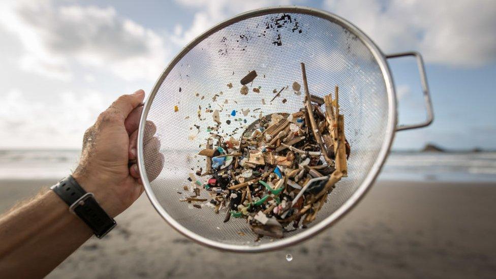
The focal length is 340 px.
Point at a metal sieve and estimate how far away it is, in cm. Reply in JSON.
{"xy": [274, 71], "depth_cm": 37.7}
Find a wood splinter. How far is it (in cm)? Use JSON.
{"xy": [312, 118], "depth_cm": 33.3}
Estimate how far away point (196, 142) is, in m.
0.39
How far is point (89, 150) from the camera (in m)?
0.33
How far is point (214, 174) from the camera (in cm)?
35.5
